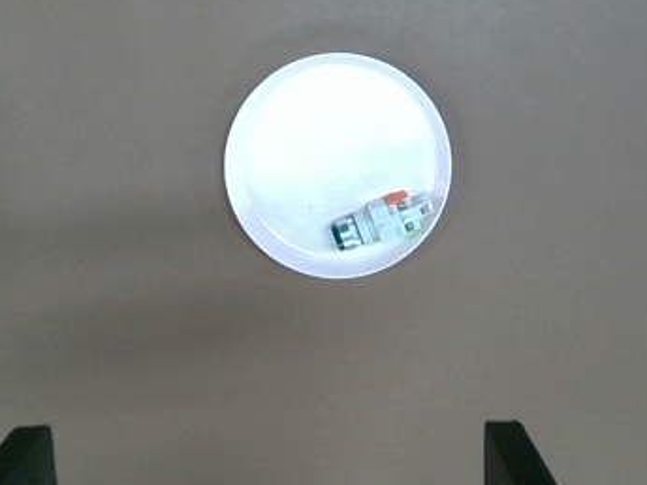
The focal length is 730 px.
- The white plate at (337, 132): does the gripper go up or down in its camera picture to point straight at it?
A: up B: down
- A
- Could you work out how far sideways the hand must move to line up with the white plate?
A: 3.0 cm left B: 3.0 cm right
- B
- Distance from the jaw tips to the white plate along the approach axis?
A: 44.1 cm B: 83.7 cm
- A
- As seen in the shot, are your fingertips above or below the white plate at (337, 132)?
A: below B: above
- A
